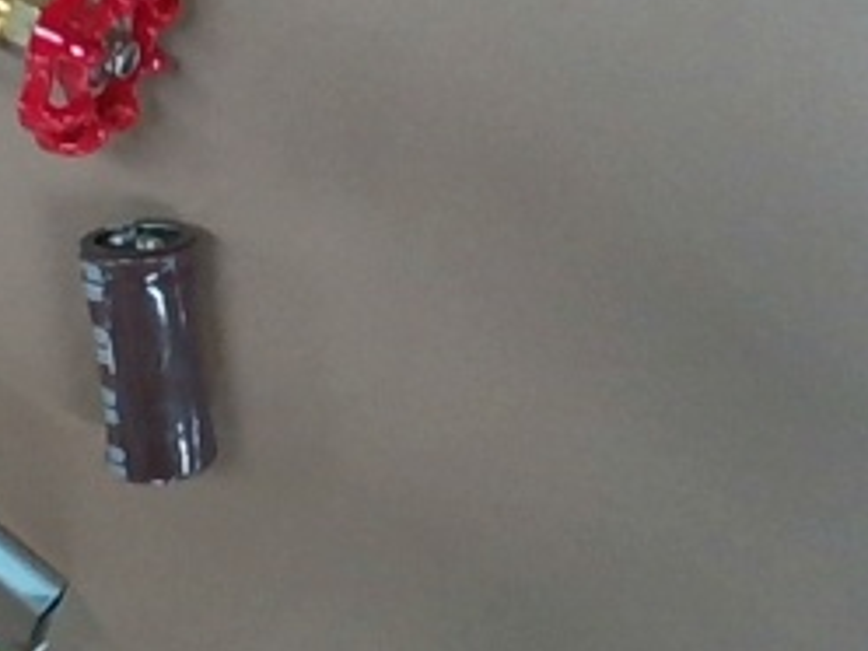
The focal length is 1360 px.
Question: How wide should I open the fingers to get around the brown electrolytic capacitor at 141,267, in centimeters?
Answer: 2.5 centimeters or so.

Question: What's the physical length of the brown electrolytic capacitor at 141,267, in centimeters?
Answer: around 6.6 centimeters

